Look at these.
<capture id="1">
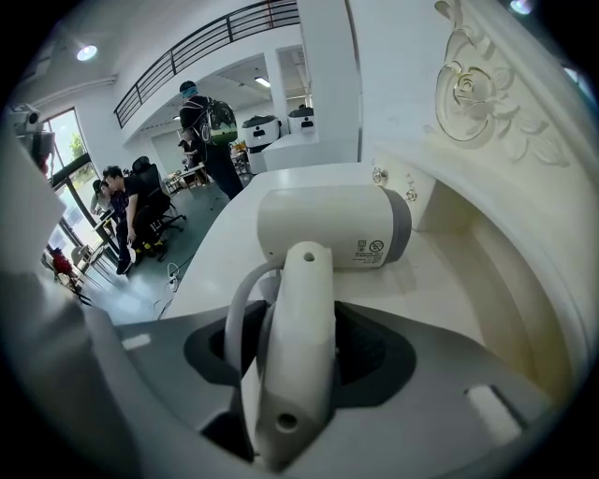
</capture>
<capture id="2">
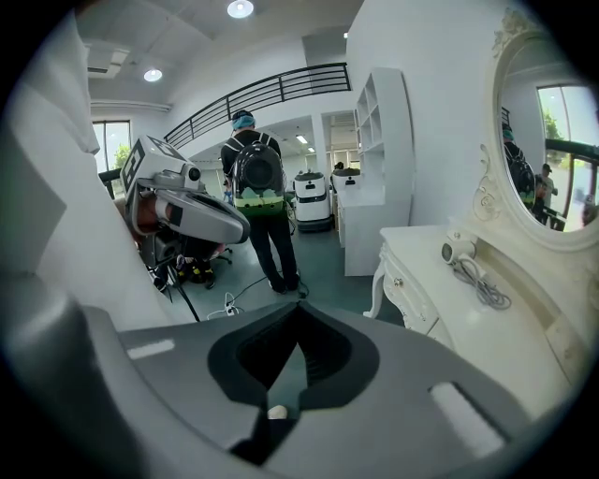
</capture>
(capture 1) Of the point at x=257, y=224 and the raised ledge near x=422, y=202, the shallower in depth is the point at x=257, y=224.
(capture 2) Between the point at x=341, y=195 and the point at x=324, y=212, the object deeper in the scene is the point at x=324, y=212.
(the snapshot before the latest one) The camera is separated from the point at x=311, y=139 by 88 centimeters.
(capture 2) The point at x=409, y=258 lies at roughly 42 centimeters from the camera.
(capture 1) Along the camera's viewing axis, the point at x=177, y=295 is 14 centimeters out.
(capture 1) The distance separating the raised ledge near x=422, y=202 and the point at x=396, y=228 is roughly 9 centimeters.
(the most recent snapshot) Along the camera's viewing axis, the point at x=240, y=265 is 204 centimeters out.
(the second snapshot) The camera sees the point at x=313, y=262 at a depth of 185 centimeters.
